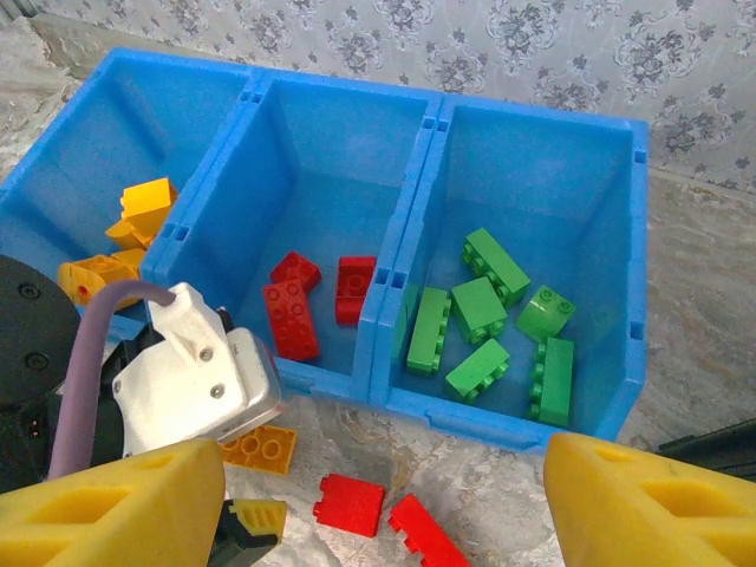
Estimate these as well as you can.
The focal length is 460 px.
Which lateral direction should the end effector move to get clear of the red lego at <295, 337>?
right
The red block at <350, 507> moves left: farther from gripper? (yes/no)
Yes
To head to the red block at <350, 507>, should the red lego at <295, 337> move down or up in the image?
down
